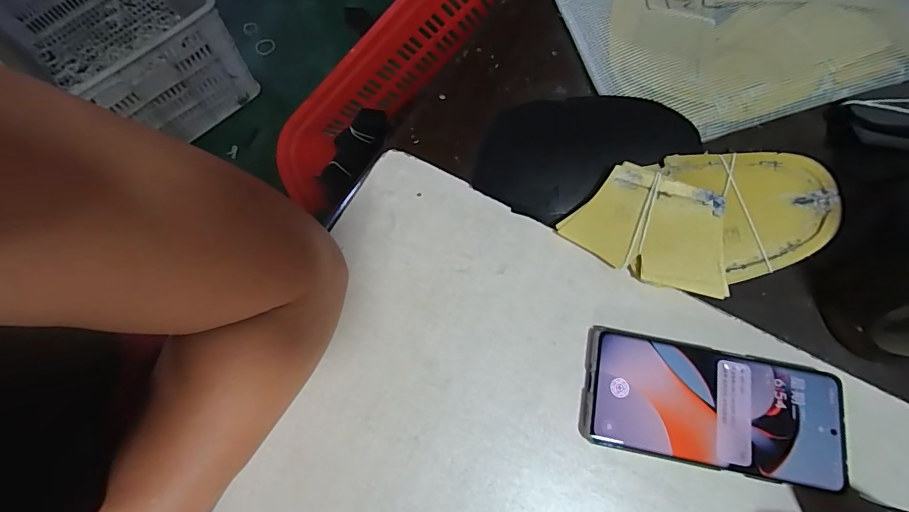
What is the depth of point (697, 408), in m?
0.29
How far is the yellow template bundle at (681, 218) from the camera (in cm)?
32.0
